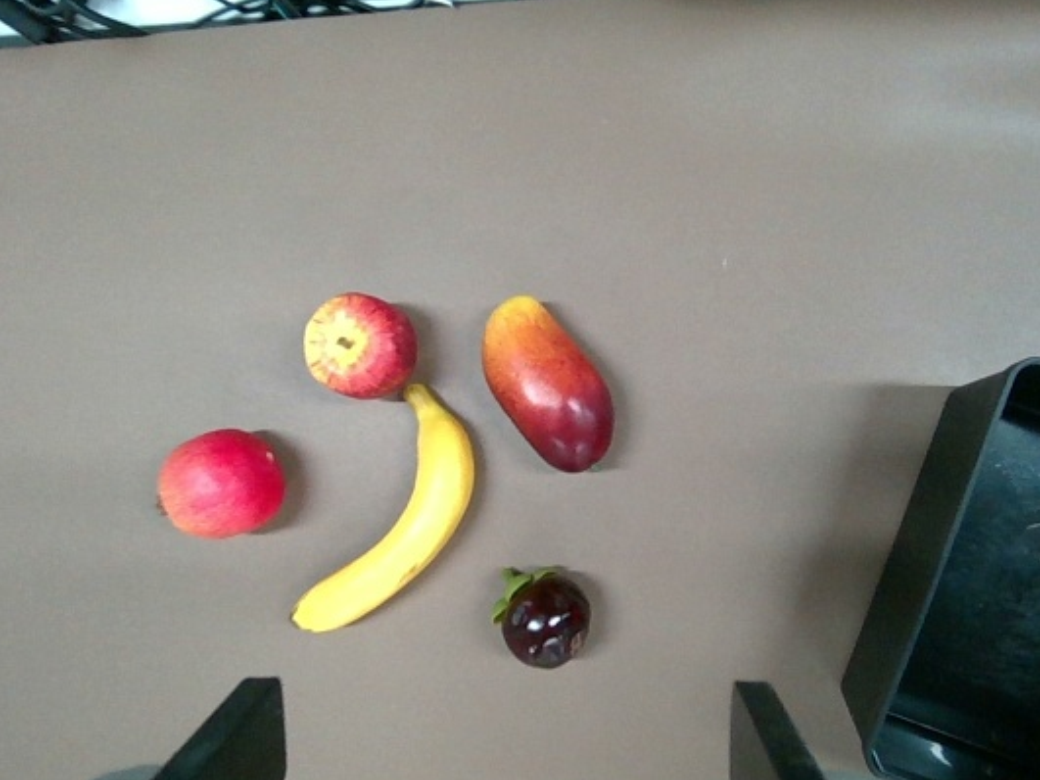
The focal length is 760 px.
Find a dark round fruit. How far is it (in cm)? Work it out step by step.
Location: (545, 620)
Opposite edges: (510, 647), (584, 598)
Size in the image = √((584 − 510)² + (647 − 598)²) = 89 px
True size ≈ 5.6 cm
Depth = focal length × true size / size in the image = 760 × 5.6 / 89 = 47.8 cm
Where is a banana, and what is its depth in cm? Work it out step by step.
Location: (349, 592)
Opposite edges: (348, 623), (452, 417)
Size in the image = √((452 − 348)² + (623 − 417)²) = 231 px
True size ≈ 16.0 cm
Depth = focal length × true size / size in the image = 760 × 16.0 / 231 = 52.6 cm
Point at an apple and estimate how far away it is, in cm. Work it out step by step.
Location: (359, 338)
Opposite edges: (304, 345), (416, 345)
Size in the image = 416 − 304 = 112 px
True size ≈ 7.1 cm
Depth = focal length × true size / size in the image = 760 × 7.1 / 112 = 48.2 cm
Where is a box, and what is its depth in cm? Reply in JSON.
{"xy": [1007, 681], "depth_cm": 49.5}
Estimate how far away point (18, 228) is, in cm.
57.9
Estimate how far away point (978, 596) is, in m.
0.495
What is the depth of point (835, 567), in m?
0.510
